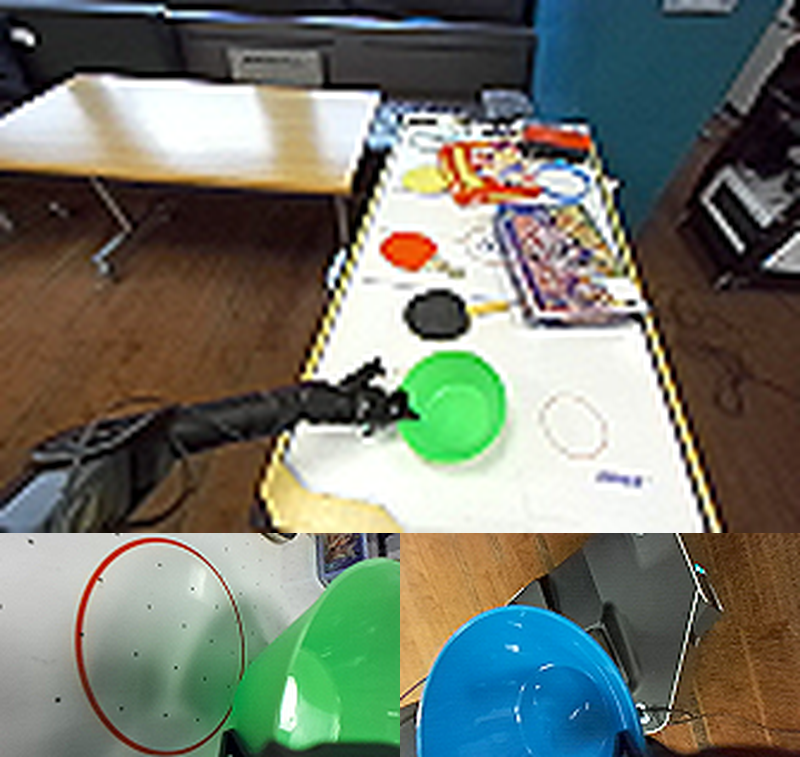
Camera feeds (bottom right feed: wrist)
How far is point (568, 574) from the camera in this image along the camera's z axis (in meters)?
0.663

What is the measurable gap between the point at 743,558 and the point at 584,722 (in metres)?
0.698

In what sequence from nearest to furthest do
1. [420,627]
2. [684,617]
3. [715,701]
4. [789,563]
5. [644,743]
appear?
[644,743] → [684,617] → [789,563] → [715,701] → [420,627]

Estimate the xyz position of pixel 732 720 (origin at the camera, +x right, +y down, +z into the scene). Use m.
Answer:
(0.456, 0.259, 0.738)

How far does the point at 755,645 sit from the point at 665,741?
50.5cm

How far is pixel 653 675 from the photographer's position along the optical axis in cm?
51.3

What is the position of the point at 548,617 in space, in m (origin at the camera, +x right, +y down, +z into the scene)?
(-0.032, -0.017, 0.136)

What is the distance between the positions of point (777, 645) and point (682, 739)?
47.5 cm

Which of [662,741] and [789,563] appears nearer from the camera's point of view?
[789,563]

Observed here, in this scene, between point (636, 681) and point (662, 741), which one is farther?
point (662, 741)

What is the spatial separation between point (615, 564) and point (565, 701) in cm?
42.8

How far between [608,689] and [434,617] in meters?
1.985

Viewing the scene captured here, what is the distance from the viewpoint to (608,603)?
1.813 feet

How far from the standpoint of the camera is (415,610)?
1.774 meters

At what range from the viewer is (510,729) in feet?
0.607

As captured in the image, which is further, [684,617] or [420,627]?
[420,627]

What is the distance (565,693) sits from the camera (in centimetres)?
18.4

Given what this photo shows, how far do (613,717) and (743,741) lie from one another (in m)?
0.811

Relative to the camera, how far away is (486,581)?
121.6cm

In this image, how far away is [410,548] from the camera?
1.540m

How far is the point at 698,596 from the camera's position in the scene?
44.4 centimetres

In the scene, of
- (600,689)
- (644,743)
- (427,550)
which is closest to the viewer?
(644,743)

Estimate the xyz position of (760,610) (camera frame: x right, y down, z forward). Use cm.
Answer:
(47.4, -10.2, 63.1)
